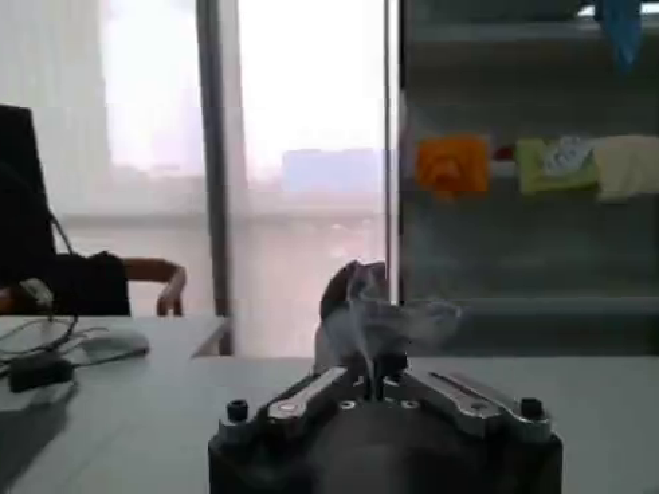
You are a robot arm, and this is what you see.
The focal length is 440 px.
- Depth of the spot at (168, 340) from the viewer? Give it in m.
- 0.766 m.
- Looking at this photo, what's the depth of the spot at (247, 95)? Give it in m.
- 1.757 m.
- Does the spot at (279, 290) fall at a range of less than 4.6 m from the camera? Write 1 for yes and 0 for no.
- 1
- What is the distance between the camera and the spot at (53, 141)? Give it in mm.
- 1877 mm.
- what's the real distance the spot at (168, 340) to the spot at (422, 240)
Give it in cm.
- 98.6 cm.
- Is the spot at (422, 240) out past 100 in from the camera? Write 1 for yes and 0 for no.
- 0
